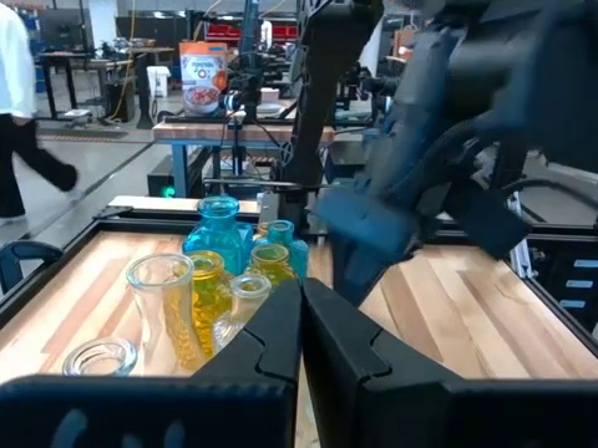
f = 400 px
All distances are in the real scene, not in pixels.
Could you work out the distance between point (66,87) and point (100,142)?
~154.0 centimeters
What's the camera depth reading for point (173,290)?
~26.6 centimeters
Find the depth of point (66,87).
~554.4 centimeters
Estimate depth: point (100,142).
~476.1 centimeters
